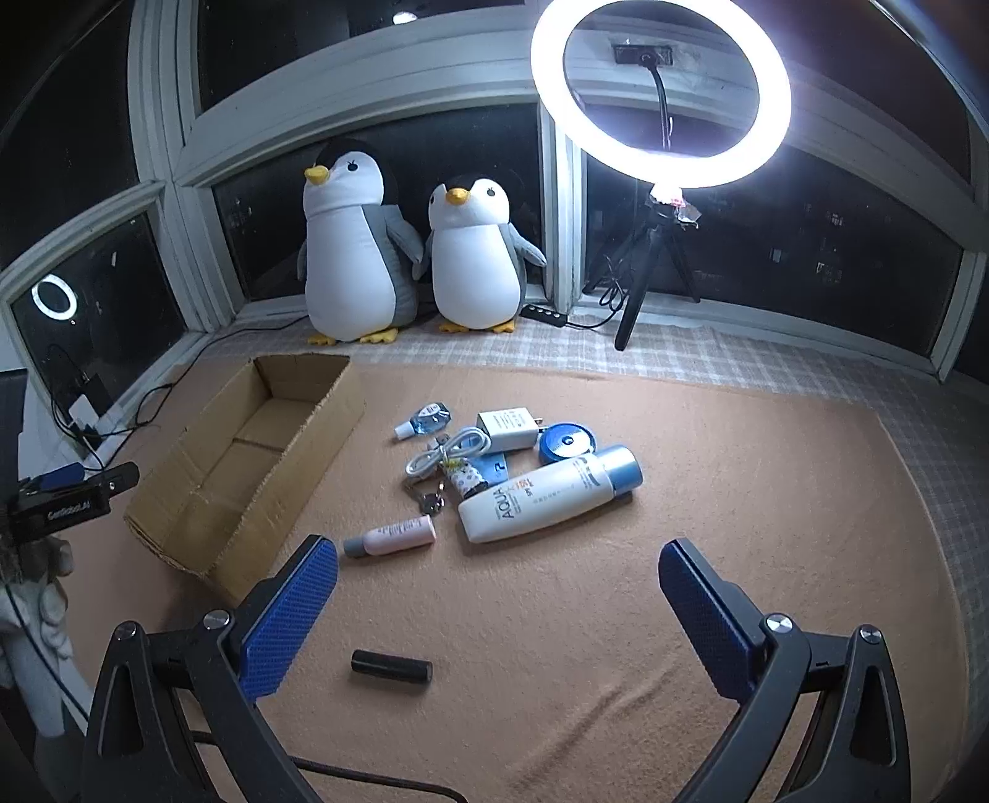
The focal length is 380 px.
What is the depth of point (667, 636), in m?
0.212
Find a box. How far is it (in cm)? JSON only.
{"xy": [217, 508], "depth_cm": 30.4}
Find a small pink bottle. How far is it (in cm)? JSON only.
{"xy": [410, 533], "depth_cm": 26.9}
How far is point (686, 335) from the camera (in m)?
0.487
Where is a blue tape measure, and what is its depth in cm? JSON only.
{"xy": [561, 441], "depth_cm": 33.3}
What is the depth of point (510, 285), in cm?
46.5
